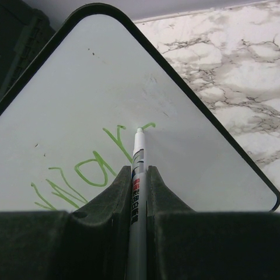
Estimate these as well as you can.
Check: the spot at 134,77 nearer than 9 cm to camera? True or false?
False.

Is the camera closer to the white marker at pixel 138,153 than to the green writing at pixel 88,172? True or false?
True.

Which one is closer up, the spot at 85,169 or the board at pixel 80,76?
The board at pixel 80,76.

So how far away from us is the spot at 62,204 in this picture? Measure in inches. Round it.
9 in.

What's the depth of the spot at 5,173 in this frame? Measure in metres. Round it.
0.19 m.

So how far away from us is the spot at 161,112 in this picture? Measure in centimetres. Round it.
19 cm.

